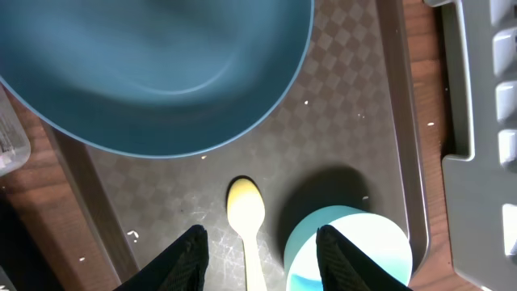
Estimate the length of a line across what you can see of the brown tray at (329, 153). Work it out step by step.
True size ≈ 31.4 cm
Edge pixels: (69, 177), (416, 128)
Size in pixels = √((416 - 69)² + (177 - 128)²) = 350 px
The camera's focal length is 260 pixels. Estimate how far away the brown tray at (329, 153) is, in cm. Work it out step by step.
Depth = focal length × true size / size in pixels = 260 × 31.4 / 350 = 23.3 cm
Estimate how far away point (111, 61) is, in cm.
19.6
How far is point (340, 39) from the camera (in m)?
0.234
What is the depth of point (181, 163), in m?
0.223
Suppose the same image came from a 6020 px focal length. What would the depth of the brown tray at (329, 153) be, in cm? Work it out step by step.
Depth = focal length × true size / size in pixels = 6020 × 31.4 / 350 = 540.1 cm
